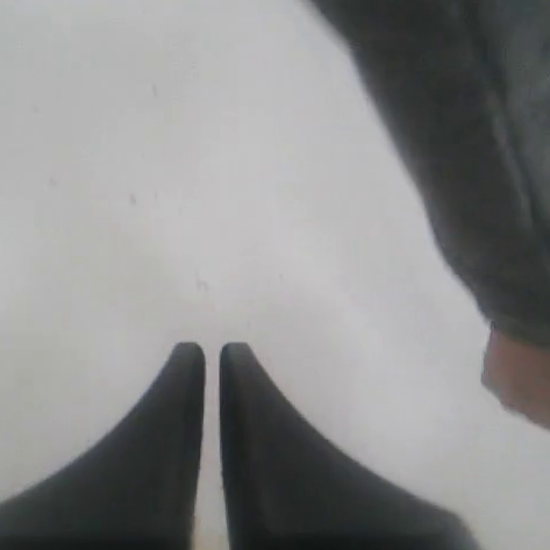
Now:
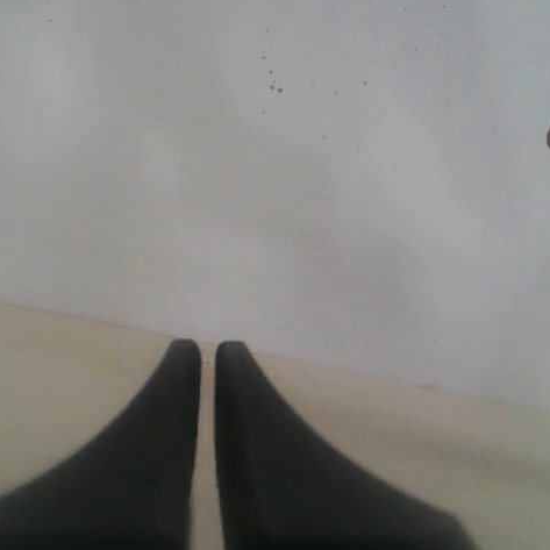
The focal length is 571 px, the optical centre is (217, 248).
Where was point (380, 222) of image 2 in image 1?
[297, 395]
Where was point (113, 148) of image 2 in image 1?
[42, 335]
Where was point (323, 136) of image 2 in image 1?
[240, 319]
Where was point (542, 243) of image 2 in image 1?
[444, 410]
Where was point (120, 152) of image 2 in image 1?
[49, 339]
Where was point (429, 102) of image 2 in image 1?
[330, 289]
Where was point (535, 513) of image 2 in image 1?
out of view
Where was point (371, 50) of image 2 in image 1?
[276, 246]
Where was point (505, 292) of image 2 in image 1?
[417, 457]
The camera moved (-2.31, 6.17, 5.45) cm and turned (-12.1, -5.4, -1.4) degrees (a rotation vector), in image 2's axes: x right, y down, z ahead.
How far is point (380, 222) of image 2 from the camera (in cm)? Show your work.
Match in image 1: (297, 395)
Lens distortion: small
Corrected for the turn = (297, 395) rotated by (12.1, 5.4, 1.4) degrees = (347, 275)
Shift in y = 275 − 222 = 53 px
Pixels from centre = 275 − 248 = 27 px
Depth = (focal length × move down − pixels from centre × move ahead) ÷ shift = (571 × 6.17 − 27 × 5.45) ÷ 53 = (3523.07 − 147.15) ÷ 53 = 3375.92 ÷ 53 = 63.7 cm
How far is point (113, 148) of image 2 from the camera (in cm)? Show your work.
Match in image 1: (42, 335)
Lens distortion: small
Corrected for the turn = (42, 335) rotated by (12.1, 5.4, 1.4) degrees = (100, 210)
Shift in y = 210 − 148 = 62 px
Pixels from centre = 210 − 248 = -38 px
Depth = (focal length × move down − pixels from centre × move ahead) ÷ shift = (571 × 6.17 − (-38) × 5.45) ÷ 62 = (3523.07 − (-207.1)) ÷ 62 = 3730.17 ÷ 62 = 60.2 cm
